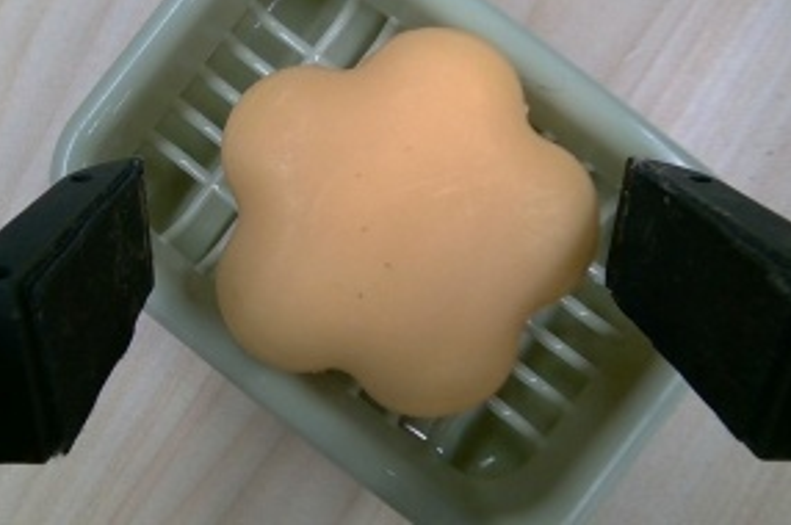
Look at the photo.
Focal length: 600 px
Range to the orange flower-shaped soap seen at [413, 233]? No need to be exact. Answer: about 85 mm
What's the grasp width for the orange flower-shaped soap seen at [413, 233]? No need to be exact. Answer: about 57 mm
